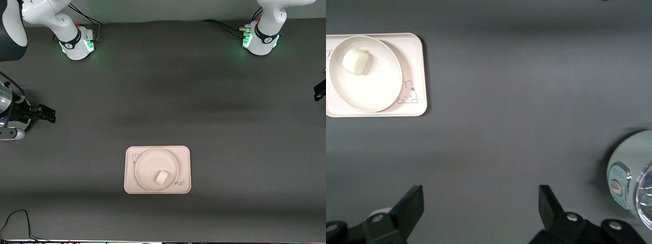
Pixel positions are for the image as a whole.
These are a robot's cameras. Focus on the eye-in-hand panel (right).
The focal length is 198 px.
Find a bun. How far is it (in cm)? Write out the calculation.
Location: (356, 61)
Endpoints: (350, 71), (361, 49)
Apparent span = √((361 − 350)² + (71 − 49)²) = 25 px
Physical span ≈ 6.3 cm
Distance = focal length × physical span / apparent span = 198 × 6.3 / 25 = 49.9 cm
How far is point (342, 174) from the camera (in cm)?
61.2
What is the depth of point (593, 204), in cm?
61.0
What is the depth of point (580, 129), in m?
0.561
